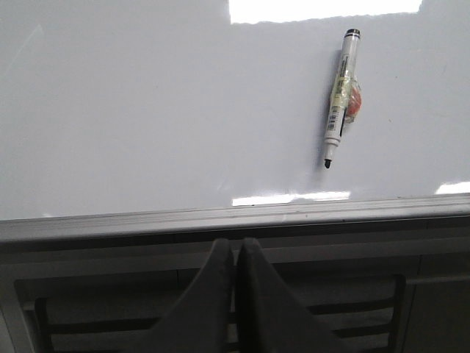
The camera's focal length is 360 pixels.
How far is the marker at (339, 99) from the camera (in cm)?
35.5
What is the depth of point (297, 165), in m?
0.339
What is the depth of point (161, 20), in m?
0.357
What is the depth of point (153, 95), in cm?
34.3
